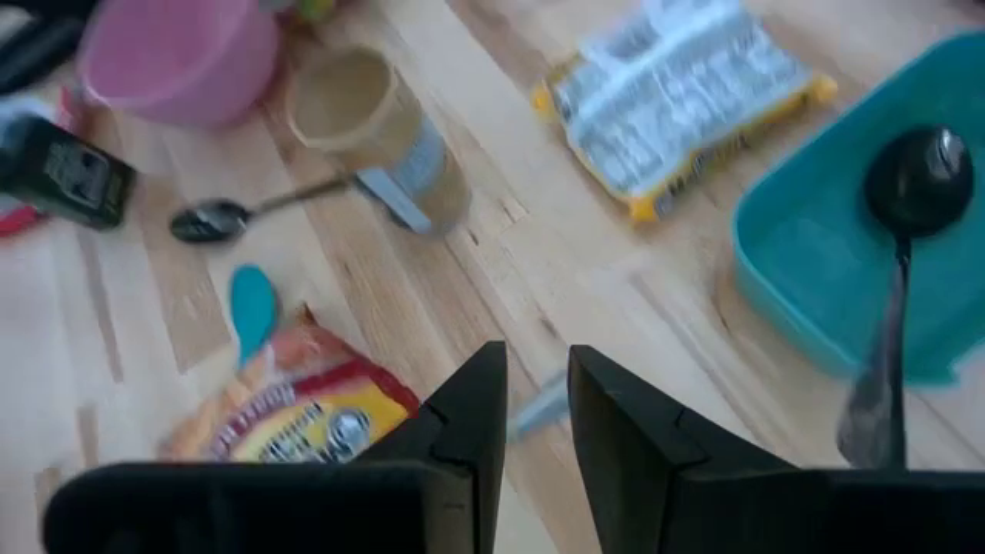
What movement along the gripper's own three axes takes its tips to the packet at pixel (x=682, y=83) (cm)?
right by 8.9, up by 6.0, forward by 18.6

